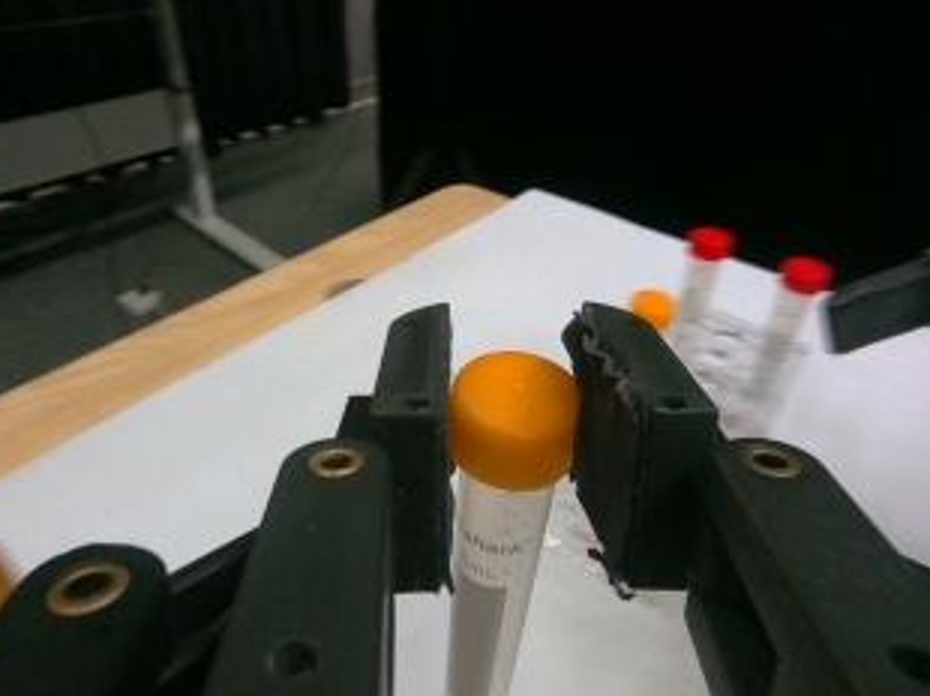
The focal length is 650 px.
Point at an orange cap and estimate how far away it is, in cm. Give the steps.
Location: (511, 406)
Opposite edges: (514, 352), (514, 490)
Apparent size = 490 - 352 = 138 px
Real size: about 2.0 cm
Distance from the camera = focal length * real size / apparent size = 650 * 2.0 / 138 = 9.4 cm
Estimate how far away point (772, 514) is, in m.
0.062
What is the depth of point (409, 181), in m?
1.635
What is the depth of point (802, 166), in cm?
89.4
